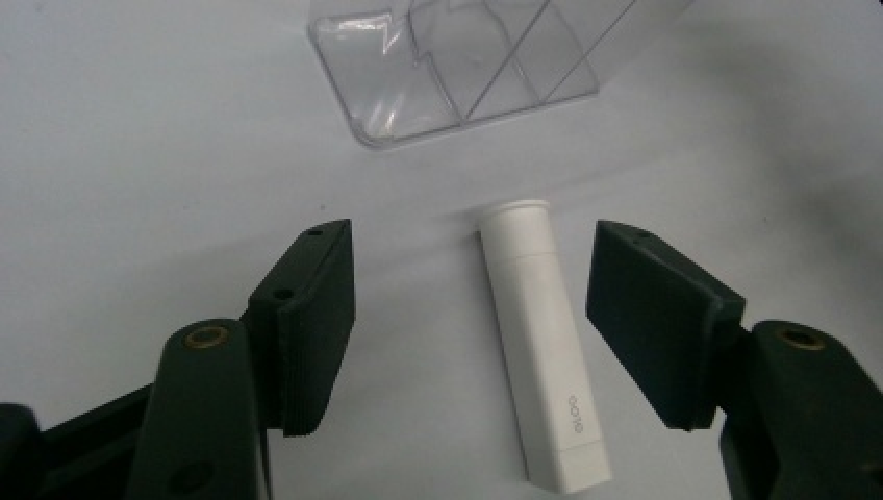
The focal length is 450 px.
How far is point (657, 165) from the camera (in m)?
0.22
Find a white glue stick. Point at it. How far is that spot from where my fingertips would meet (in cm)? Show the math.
Where the fingertips would meet: pixel (480, 280), depth ~ 11.4 cm
White glue stick: pixel (563, 442), depth ~ 13.8 cm
Forward = object depth - fingertip depth = 13.8 - 11.4 = 2.4 cm
Right of the fingertips ~ 2.8 cm
Down from the fingertips ~ 5.2 cm
Distance = sqrt(forward**2 + right**2 + down**2) = sqrt(2.4**2 + 2.8**2 + 5.2**2) = 6.4 cm
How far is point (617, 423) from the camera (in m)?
0.16
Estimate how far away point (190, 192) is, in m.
0.14
